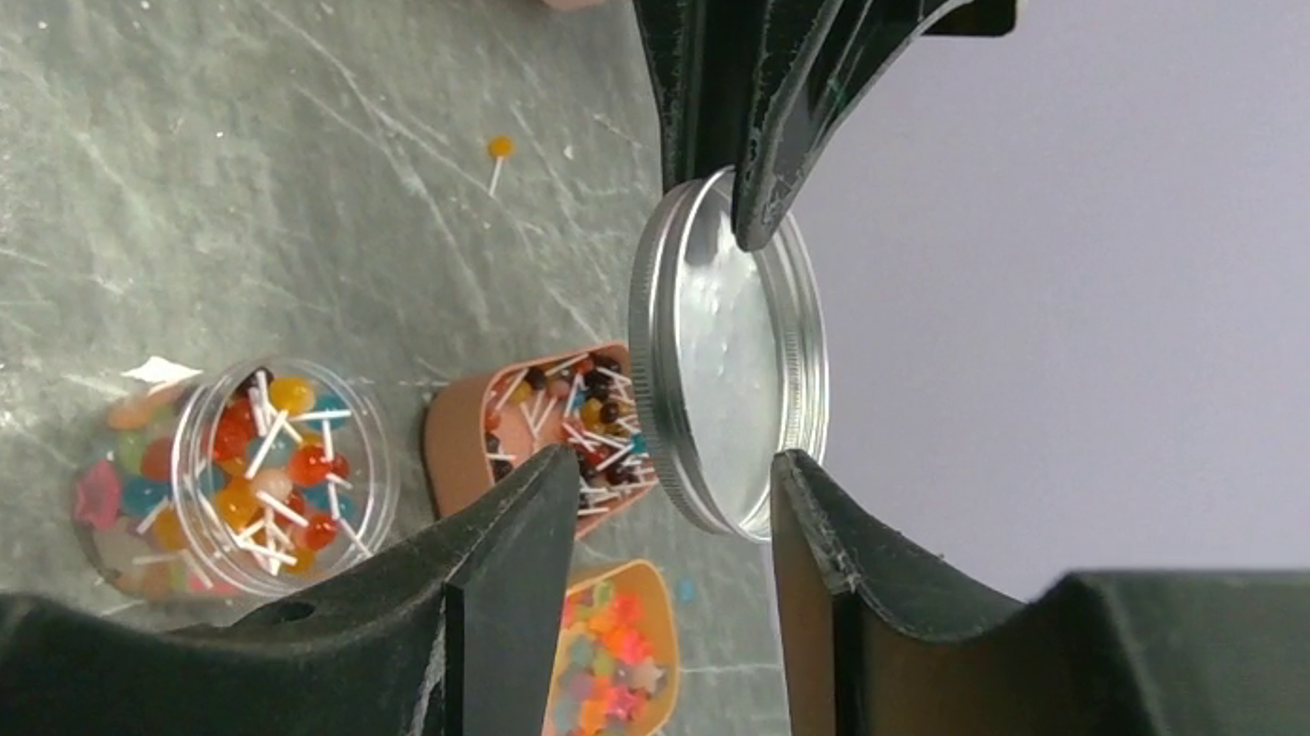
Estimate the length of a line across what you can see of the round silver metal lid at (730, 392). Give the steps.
Physical size ≈ 7.7 cm
Endpoints: (711, 177), (744, 536)
Size in pixels = √((744 - 711)² + (536 - 177)²) = 361 px
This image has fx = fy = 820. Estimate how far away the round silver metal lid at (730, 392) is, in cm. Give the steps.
Depth = focal length × physical size / size in pixels = 820 × 7.7 / 361 = 17.5 cm
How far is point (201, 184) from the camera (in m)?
0.330
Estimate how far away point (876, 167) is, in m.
0.806
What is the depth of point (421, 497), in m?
0.411
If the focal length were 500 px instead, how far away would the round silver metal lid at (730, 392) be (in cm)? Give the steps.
Depth = focal length × physical size / size in pixels = 500 × 7.7 / 361 = 10.7 cm
